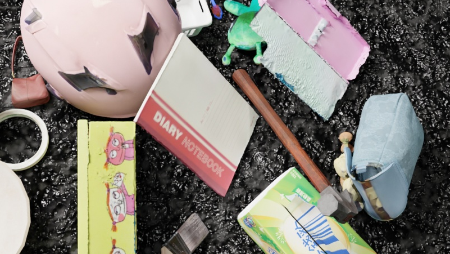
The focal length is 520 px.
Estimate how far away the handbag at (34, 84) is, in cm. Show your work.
Edge pixels: (17, 37), (42, 104)
True size ~ 11.1 cm
Apparent size = sqrt((42 - 17)**2 + (104 - 37)**2) = 72 px
Depth = focal length * true size / apparent size = 520 * 11.1 / 72 = 80.2 cm
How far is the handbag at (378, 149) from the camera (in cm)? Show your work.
Edge pixels: (404, 93), (370, 216)
True size ~ 19.9 cm
Apparent size = sqrt((404 - 370)**2 + (216 - 93)**2) = 128 px
Depth = focal length * true size / apparent size = 520 * 19.9 / 128 = 80.8 cm
